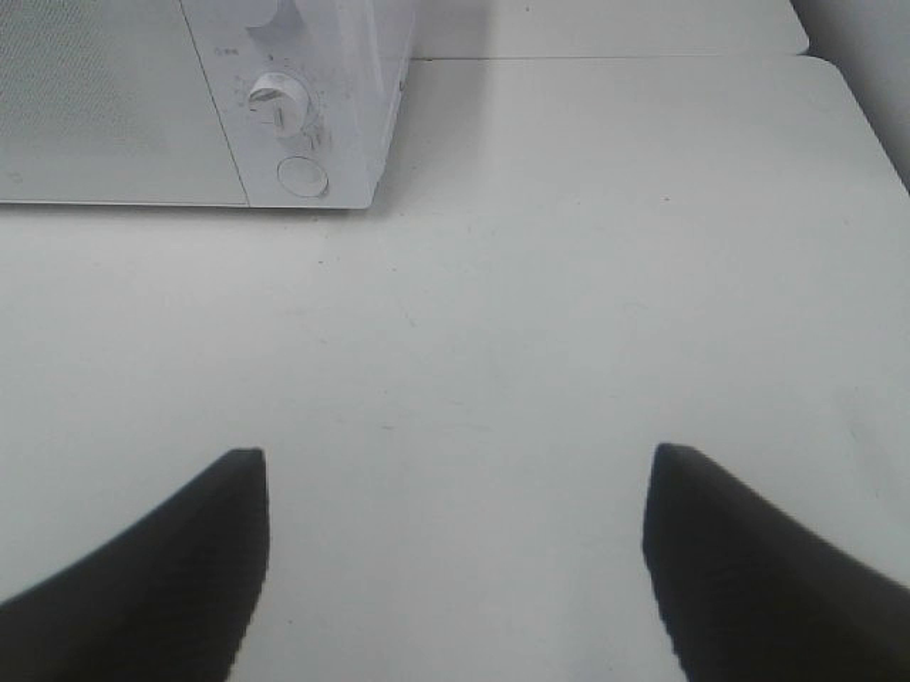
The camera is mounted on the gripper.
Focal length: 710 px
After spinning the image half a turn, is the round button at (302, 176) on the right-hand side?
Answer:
yes
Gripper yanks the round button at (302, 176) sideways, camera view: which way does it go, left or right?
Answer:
right
